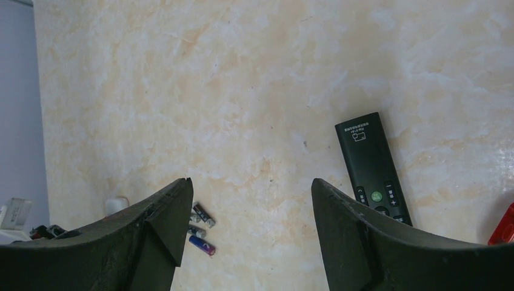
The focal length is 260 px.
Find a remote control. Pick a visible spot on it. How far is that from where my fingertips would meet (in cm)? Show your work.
Where the fingertips would meet: pixel (250, 183), depth ~ 14.9 cm
Remote control: pixel (361, 136), depth ~ 23.3 cm
Ahead = object depth - fingertip depth = 23.3 - 14.9 = 8.4 cm
Right of the fingertips ~ 9.7 cm
Down from the fingertips ~ -3.0 cm
Total distance = sqrt(ahead**2 + right**2 + down**2) = sqrt(8.4**2 + 9.7**2 + (-3.0)**2) = 13.2 cm
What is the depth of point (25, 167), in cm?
68.5
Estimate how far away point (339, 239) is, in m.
0.101
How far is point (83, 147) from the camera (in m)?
0.554
